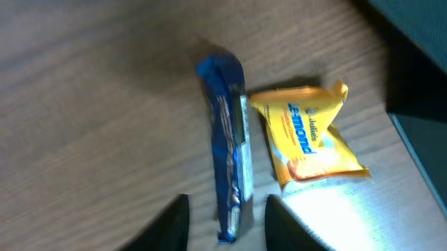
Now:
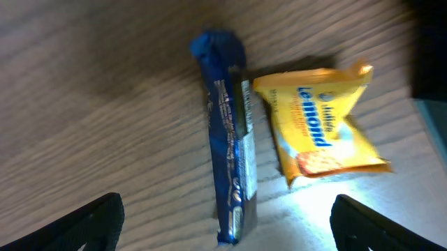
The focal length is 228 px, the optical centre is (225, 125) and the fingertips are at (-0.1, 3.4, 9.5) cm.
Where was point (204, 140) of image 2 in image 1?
[206, 147]
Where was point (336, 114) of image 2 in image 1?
[319, 126]
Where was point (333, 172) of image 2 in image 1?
[319, 177]
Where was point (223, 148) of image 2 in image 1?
[224, 155]
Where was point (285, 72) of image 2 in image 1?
[277, 90]
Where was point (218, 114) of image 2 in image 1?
[220, 126]
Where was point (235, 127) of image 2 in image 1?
[234, 137]
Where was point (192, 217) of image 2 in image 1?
[195, 220]
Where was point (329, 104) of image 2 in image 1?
[313, 118]
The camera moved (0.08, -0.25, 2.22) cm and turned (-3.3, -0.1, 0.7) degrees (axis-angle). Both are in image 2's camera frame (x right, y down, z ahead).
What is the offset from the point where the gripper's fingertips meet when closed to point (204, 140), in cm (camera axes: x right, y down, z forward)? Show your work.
In image 1: (206, 147)
Lens distortion: small
With the camera's turn undone = (206, 147) rotated by (3.3, 0.1, -0.7) degrees = (207, 134)
Shift in y = 134 - 140 = -6 px, too small to triangulate
Estimated depth ≈ 16.5 cm
Right of the camera = (x - centre x) × depth / focal length = (204 - 225) × 16.5 / 228 = -1.5 cm
Down from the camera = (y - centre y) × depth / focal length = (140 - 125) × 16.5 / 228 = 1.1 cm
Offset = (right, down, depth) - fingertips = (-1.5, 1.1, 16.5) - (-0.1, 3.4, 9.5) = (-1.4, -2.3, 7.0) cm
Is that point where the fingertips would close? no
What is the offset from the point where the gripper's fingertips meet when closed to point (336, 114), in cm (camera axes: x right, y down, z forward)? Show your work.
In image 1: (319, 126)
Lens distortion: small
With the camera's turn undone = (319, 126) rotated by (3.3, 0.1, -0.7) degrees = (320, 112)
Shift in x = 320 - 336 = -16 px
Pixels from centre = 320 - 225 = 95 px
Depth = (focal length × move right - pixels from centre × move ahead) / shift = (228 × 0.08 - 95 × 2.22) / (-16) = (18.24 - 210.9) / (-16) = -192.66 / (-16) = 12.0 cm
Right of the camera = (x - centre x) × depth / focal length = (336 - 225) × 12.0 / 228 = 5.8 cm
Down from the camera = (y - centre y) × depth / focal length = (114 - 125) × 12.0 / 228 = -0.6 cm
Offset = (right, down, depth) - fingertips = (5.8, -0.6, 12.0) - (-0.1, 3.4, 9.5) = (5.9, -4.0, 2.5) cm
Is that point where the fingertips would close? no
